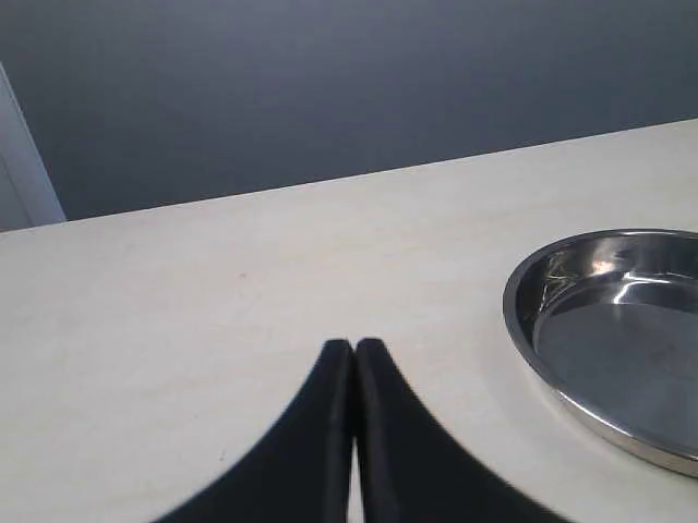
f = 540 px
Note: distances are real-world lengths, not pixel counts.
Going straight from pixel [280, 333] to pixel [381, 232] covers 177 mm.
distance from pixel [329, 268] to pixel [670, 315] is roughly 282 mm
The estimated distance from pixel [419, 215] to pixel [565, 424] is 297 mm.
Between pixel [280, 333] and pixel [419, 215], the more distant from the lens is pixel [419, 215].
